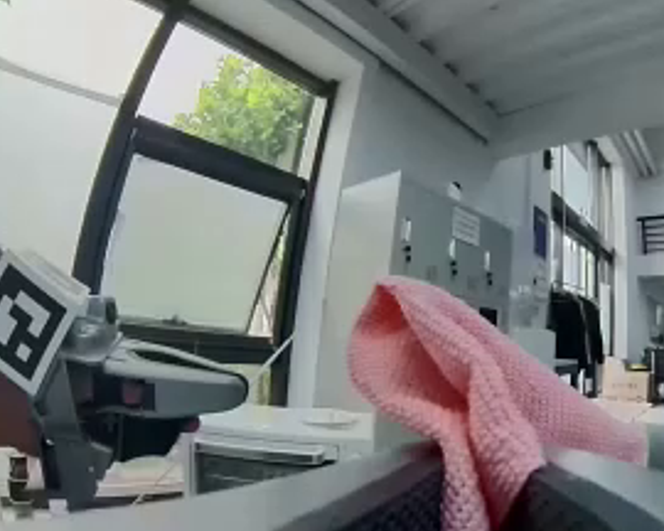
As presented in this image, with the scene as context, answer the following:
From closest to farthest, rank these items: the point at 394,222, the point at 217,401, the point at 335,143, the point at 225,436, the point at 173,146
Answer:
the point at 217,401
the point at 225,436
the point at 394,222
the point at 173,146
the point at 335,143

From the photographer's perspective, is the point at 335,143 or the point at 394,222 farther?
the point at 335,143

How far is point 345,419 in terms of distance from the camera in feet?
2.925

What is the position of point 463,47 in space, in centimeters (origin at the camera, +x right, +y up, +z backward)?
(68.5, 129.5, -190.1)

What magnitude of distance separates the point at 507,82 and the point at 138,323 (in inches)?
96.01

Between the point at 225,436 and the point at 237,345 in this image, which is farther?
the point at 237,345

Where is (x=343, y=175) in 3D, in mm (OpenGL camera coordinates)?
(41, 427, -1799)

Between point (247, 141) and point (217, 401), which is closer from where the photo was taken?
point (217, 401)

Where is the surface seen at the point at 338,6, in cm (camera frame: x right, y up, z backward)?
(-5.2, 125.4, -165.7)

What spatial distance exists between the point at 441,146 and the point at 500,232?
764 millimetres

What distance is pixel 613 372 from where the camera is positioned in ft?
13.499

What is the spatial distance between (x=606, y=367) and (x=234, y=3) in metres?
5.773

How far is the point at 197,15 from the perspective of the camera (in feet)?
5.588

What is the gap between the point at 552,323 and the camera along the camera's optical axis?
9.848 feet

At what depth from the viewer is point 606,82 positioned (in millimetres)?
1740

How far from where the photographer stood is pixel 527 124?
2.244 meters

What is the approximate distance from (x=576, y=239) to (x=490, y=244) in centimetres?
345.7

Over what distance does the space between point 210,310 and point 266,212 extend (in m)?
0.564

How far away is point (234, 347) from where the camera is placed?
6.002 ft

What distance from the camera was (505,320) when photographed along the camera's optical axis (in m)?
1.779

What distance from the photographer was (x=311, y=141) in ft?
6.731

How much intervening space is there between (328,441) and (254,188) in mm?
1419

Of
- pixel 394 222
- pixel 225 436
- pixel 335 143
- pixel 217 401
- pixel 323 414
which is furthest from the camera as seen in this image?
pixel 335 143
